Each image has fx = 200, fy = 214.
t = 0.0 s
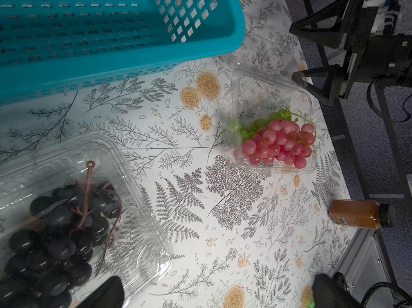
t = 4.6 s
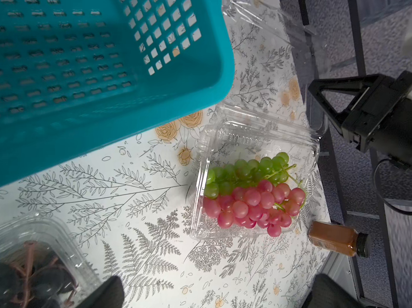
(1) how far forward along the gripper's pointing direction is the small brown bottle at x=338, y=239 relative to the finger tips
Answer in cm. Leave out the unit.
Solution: 23
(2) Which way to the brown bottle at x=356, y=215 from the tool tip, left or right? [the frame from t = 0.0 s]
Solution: right
